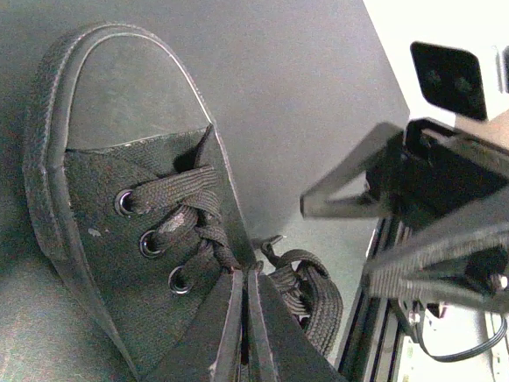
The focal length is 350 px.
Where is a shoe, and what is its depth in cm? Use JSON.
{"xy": [137, 217], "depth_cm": 11.6}
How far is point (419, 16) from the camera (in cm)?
51.7
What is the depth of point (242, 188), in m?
0.223
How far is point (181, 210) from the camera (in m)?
0.124
